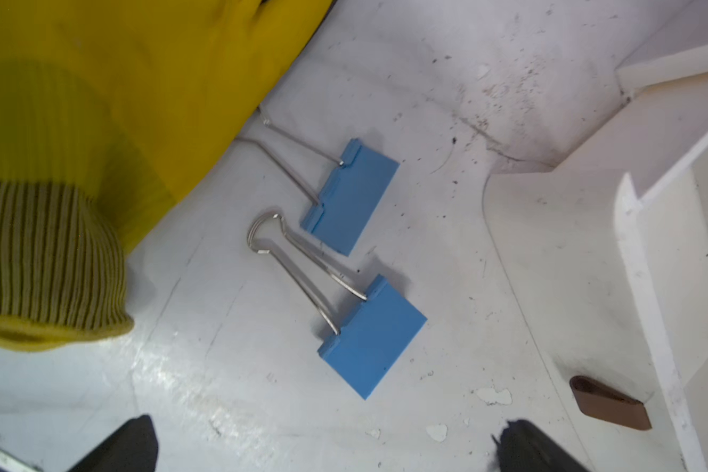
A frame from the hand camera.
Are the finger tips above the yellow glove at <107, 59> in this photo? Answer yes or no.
No.

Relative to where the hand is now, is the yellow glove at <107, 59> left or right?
left

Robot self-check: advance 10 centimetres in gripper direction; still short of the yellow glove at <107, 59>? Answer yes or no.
No.

